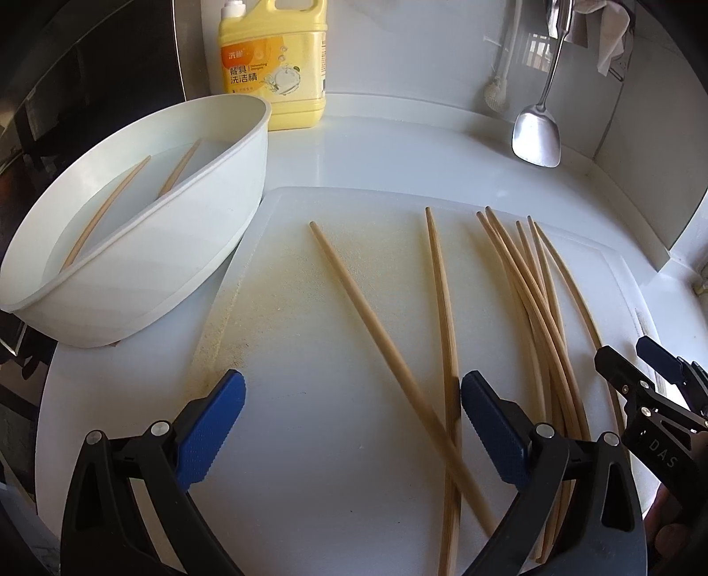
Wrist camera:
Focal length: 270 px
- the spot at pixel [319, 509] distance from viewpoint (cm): 8.6
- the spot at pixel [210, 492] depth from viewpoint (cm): 8.4
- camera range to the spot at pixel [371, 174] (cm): 23.9
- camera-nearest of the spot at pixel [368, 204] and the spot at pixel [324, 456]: spot at pixel [324, 456]
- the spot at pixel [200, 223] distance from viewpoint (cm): 11.8
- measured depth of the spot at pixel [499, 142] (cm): 35.2
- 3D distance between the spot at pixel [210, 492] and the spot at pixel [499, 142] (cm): 53.3
